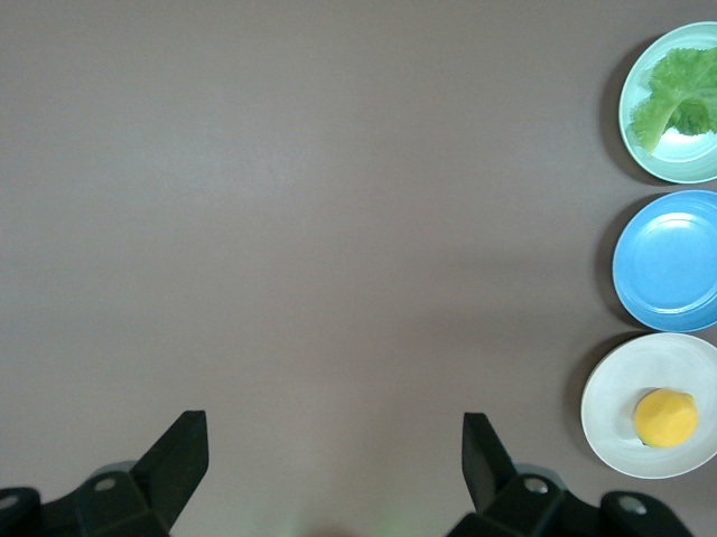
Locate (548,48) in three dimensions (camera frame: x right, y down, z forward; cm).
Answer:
(24.8, -29.9, 57.2)

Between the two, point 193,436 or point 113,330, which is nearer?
point 193,436

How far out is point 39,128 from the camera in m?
0.60

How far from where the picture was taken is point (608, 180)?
23.52 inches

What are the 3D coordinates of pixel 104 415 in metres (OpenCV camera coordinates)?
(-0.396, 0.220, 0.663)

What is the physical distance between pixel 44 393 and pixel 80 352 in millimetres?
90

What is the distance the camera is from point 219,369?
2.130ft

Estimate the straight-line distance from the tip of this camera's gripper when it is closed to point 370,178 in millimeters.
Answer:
478

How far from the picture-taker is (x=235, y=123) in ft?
1.94

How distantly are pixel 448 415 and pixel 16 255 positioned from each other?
0.68m

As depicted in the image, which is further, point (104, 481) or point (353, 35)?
point (353, 35)

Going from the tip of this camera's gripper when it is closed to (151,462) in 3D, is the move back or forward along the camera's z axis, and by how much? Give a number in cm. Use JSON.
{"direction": "back", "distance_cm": 4.6}

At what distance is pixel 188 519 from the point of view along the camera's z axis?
2.260 ft

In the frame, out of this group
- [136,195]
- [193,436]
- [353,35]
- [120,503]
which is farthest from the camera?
[136,195]

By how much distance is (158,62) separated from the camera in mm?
581

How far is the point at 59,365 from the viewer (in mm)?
652

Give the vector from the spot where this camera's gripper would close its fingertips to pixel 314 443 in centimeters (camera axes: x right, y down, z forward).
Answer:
(-6.3, 20.0, 50.1)

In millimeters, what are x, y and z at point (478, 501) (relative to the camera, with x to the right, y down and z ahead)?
(35, 68, 129)

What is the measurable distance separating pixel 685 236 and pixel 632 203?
0.286 feet

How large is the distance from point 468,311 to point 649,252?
26.5cm

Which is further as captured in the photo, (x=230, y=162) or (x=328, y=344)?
(x=328, y=344)

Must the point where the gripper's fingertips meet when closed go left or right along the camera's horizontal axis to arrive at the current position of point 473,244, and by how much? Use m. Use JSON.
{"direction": "right", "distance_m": 0.167}

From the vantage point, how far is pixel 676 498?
67.3cm

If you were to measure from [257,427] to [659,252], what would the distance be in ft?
2.10

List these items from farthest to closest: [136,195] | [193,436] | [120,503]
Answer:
[136,195] > [193,436] > [120,503]

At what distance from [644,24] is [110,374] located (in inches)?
35.34

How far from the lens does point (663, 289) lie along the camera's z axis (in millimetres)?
615
